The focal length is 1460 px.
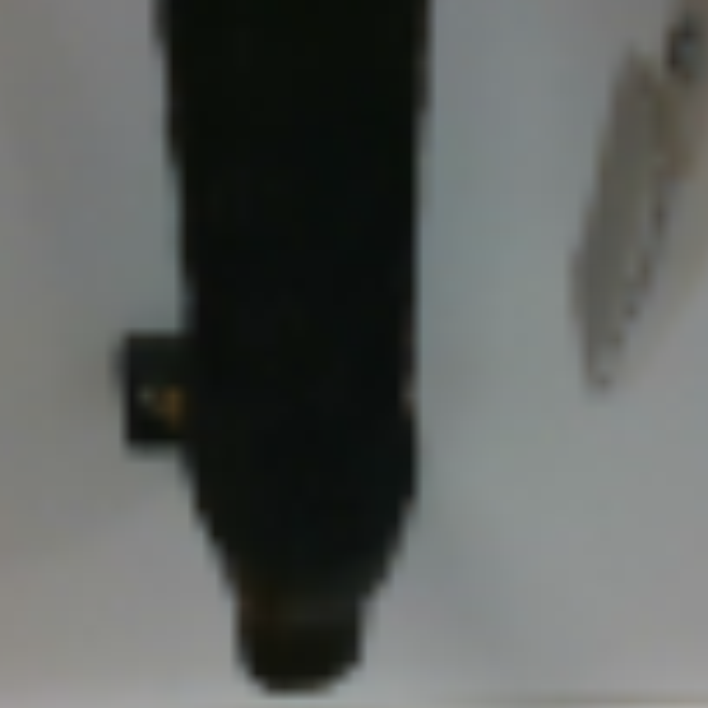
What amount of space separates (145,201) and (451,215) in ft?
0.247

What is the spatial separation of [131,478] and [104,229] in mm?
82

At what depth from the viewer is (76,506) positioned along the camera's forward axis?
16.07 inches

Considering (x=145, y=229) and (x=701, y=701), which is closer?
(x=145, y=229)

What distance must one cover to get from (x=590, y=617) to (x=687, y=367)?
0.318ft

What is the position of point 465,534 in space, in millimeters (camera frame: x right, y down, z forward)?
(32, 53, 430)

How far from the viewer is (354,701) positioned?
1.526 ft

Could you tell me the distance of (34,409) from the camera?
1.269 ft

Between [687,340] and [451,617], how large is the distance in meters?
0.117

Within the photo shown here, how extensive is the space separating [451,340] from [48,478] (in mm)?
117

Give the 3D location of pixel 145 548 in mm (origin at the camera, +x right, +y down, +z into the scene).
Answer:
(-60, 56, 420)

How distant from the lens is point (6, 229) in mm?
353

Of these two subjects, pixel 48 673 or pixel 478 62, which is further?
pixel 48 673

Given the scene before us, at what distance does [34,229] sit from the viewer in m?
0.353

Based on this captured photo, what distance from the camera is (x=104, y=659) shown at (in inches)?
17.52

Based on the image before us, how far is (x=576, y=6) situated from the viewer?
1.083ft

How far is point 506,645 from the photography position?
0.460 metres

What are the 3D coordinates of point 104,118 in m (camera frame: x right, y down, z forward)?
(-0.058, -0.055, 0.336)

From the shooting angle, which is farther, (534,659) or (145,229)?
(534,659)

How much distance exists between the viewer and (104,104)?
33.3cm
